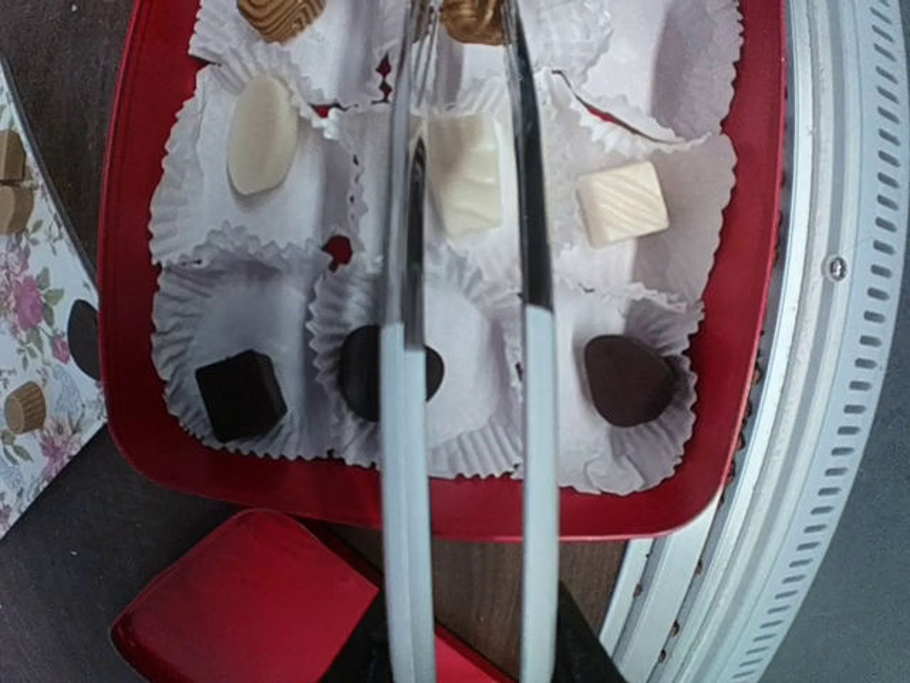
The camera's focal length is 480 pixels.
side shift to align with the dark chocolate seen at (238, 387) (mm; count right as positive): -80
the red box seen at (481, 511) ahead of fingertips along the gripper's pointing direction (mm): 40
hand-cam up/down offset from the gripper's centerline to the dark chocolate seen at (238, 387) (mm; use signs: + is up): +15
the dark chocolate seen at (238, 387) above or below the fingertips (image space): above
